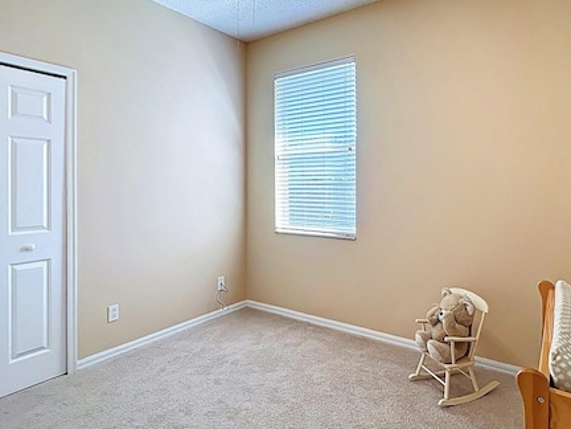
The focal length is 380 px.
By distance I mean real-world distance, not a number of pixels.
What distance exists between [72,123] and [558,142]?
3240 millimetres

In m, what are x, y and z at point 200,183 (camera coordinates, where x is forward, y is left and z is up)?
(3.65, 0.78, 0.30)

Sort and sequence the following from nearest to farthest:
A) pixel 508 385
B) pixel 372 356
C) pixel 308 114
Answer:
pixel 508 385 → pixel 372 356 → pixel 308 114

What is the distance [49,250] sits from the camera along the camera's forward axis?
273 centimetres

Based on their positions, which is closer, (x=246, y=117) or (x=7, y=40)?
(x=7, y=40)

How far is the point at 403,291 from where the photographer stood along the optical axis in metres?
3.02

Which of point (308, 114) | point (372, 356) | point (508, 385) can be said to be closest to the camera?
point (508, 385)

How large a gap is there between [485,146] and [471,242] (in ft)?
2.26

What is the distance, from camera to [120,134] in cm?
305

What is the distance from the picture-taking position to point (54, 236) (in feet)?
9.03

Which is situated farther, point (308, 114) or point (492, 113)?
point (308, 114)

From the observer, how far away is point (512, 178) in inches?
94.8

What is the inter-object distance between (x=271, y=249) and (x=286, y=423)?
76.9 inches

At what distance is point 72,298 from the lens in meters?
2.85

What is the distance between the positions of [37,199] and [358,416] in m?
2.41

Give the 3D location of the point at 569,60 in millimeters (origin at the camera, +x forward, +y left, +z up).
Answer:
(2133, -1752, 950)

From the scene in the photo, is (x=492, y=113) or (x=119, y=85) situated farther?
(x=119, y=85)

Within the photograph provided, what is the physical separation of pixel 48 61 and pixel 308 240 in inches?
95.1

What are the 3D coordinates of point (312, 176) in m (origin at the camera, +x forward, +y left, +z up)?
(3.56, -0.27, 0.36)

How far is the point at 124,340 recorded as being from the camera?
3177 millimetres

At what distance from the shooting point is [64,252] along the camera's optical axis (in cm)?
281

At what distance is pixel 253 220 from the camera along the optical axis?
160 inches

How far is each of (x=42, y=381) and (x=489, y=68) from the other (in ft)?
11.9
